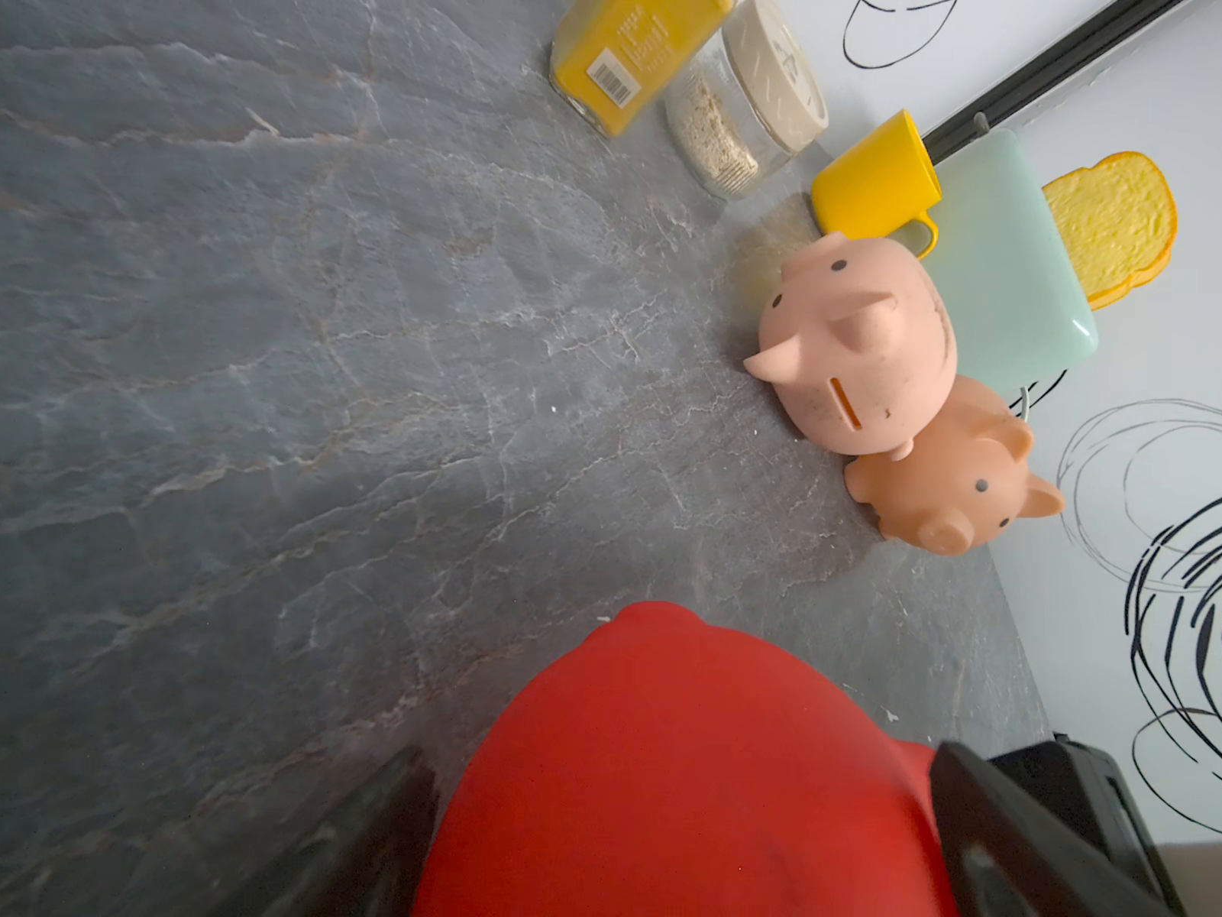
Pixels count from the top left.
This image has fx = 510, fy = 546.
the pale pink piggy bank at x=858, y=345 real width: 105 millimetres
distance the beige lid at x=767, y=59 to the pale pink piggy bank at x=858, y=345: 155 millimetres
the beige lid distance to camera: 274 millimetres
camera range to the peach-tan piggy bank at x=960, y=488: 308 millimetres
